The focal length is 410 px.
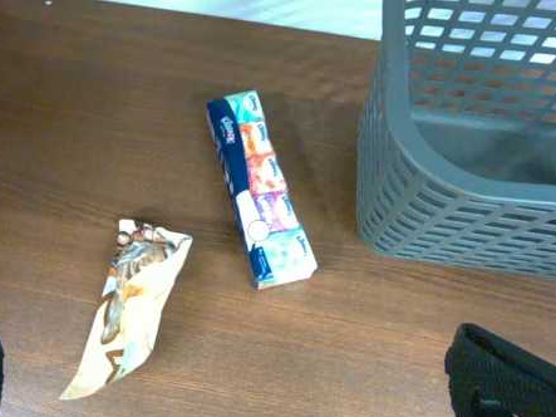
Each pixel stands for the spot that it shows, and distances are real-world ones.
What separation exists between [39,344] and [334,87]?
554 mm

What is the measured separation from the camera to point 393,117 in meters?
0.29

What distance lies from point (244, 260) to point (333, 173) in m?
0.18

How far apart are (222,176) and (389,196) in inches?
10.52

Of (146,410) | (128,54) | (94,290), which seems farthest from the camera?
(128,54)

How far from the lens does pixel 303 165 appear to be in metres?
0.60

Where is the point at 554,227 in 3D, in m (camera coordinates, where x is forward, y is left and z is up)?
(0.344, -0.221, -0.016)

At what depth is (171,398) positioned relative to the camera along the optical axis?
1.494 feet

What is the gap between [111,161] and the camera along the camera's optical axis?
0.57 meters

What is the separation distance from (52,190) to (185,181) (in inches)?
7.36

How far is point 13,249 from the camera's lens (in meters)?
0.51

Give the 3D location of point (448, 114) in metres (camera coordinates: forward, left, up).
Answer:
(0.611, -0.247, 0.136)

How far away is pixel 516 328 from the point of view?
20.67 inches

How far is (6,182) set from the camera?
54.6cm

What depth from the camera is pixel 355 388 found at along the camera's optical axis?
1.572ft

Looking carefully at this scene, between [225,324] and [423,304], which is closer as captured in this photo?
[225,324]

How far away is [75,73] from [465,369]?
0.70m

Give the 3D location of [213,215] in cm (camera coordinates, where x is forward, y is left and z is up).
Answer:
(55.2, 8.8, -0.9)

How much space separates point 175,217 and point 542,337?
48.7cm

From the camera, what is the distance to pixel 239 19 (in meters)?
0.71

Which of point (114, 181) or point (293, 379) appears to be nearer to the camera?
point (293, 379)

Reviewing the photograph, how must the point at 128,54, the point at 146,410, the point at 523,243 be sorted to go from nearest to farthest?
1. the point at 523,243
2. the point at 146,410
3. the point at 128,54

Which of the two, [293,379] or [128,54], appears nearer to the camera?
[293,379]
